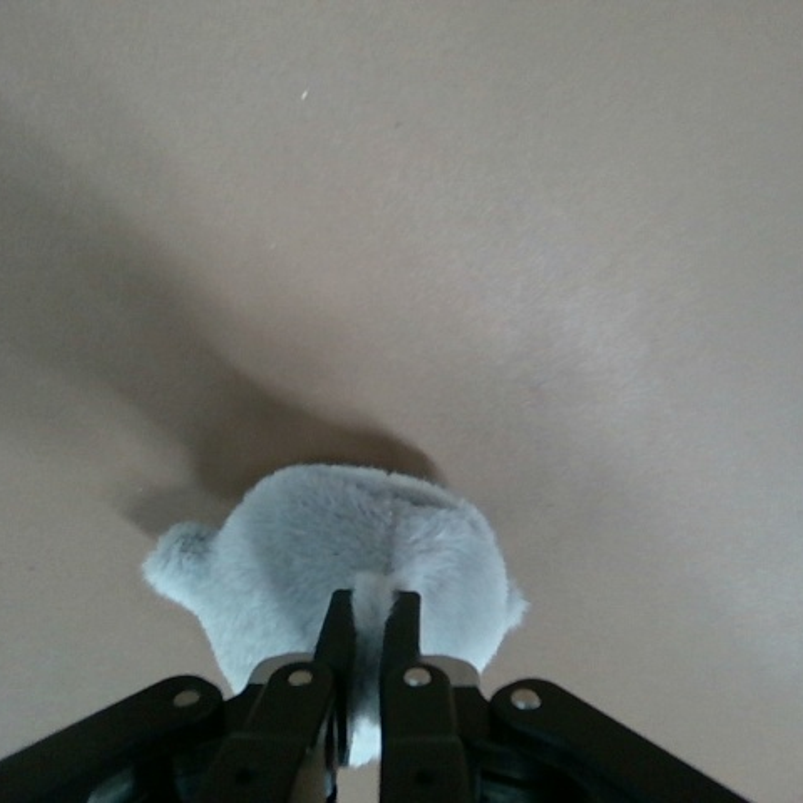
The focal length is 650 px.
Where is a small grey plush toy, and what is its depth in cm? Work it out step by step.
Pixel: (318, 531)
Edges: (228, 680), (451, 495)
Span in the image = √((451 - 228)² + (680 - 495)²) = 290 px
Actual span ≈ 7.9 cm
Distance = focal length × actual span / span in the image = 650 × 7.9 / 290 = 17.7 cm
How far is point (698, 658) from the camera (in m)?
0.277
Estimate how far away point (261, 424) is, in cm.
20.0
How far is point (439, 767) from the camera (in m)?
0.087
